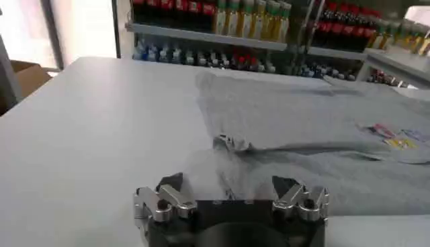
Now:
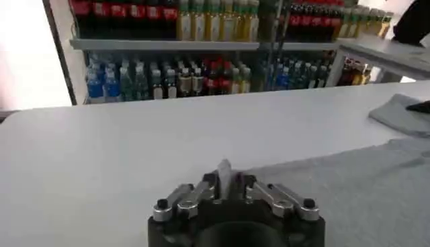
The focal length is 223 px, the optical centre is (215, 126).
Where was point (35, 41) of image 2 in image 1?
[100, 23]
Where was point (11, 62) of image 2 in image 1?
[80, 39]
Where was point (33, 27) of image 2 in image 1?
[101, 12]
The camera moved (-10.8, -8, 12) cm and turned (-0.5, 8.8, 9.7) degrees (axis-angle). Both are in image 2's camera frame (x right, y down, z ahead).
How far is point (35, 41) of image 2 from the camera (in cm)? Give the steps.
Match in image 1: (100, 23)
Lens distortion: small
Without the rotation = (100, 23) rotated by (0.5, -8.8, -9.7) degrees = (34, 36)
Disparity in y = 36 - 41 = -5 px, too small to triangulate
Depth: about 141.3 cm
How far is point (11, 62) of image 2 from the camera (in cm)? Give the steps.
Match in image 1: (80, 39)
Lens distortion: small
Without the rotation = (80, 39) rotated by (0.5, -8.8, -9.7) degrees = (12, 56)
Disparity in y = 56 - 62 = -6 px, too small to triangulate
Depth: about 144.0 cm
